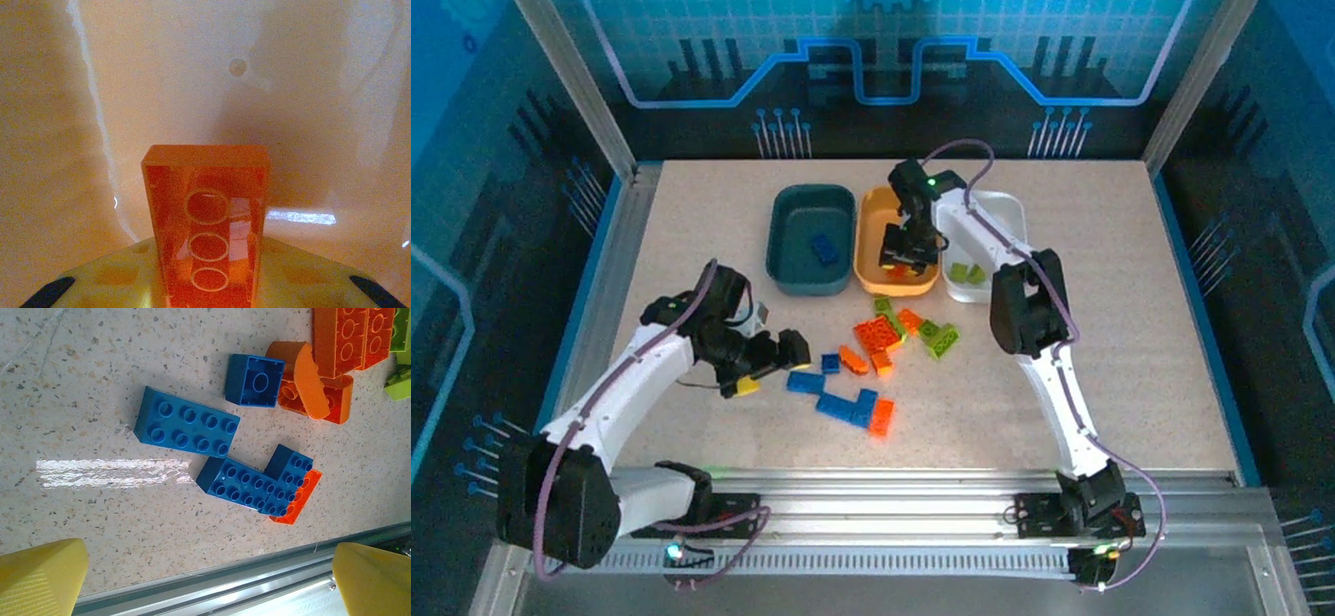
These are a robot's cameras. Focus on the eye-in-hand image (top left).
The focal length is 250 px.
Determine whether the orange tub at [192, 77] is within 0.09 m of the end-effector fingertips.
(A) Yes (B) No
(A) Yes
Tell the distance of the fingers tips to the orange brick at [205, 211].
2.6 cm.
